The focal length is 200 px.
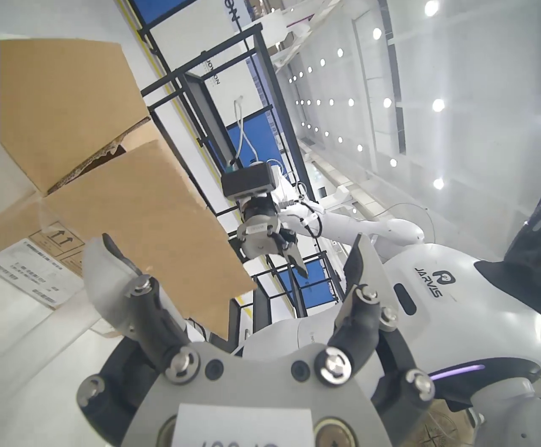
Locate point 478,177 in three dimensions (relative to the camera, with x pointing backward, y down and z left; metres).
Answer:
(-3.186, -0.854, -3.750)

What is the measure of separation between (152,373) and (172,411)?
4.0cm

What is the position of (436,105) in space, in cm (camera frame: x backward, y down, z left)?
(-323.2, -208.7, -305.5)

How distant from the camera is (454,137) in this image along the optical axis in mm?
3246

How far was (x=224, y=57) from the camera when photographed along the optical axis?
2.438m

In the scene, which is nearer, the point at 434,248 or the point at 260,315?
the point at 434,248

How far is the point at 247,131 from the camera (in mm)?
2929

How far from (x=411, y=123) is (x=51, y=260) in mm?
5258

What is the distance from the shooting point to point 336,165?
6017mm

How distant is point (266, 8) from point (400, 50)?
8.133 ft

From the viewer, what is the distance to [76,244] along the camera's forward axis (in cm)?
19.7

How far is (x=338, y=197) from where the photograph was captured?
18.240 feet

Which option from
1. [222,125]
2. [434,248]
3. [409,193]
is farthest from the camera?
[409,193]

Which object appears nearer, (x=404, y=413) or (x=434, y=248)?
(x=404, y=413)

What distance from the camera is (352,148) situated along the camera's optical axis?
17.715ft

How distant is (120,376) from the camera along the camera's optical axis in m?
0.070

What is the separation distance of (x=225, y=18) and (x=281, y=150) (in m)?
1.736

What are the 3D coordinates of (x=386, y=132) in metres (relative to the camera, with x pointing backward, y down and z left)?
(-4.330, -2.077, -2.826)

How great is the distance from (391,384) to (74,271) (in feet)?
0.964

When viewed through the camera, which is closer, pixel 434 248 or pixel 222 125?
pixel 434 248

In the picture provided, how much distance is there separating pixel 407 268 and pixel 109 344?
1.881 feet

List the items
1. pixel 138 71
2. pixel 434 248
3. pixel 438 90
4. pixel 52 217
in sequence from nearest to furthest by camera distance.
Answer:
pixel 52 217, pixel 434 248, pixel 138 71, pixel 438 90

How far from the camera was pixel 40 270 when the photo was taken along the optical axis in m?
0.205
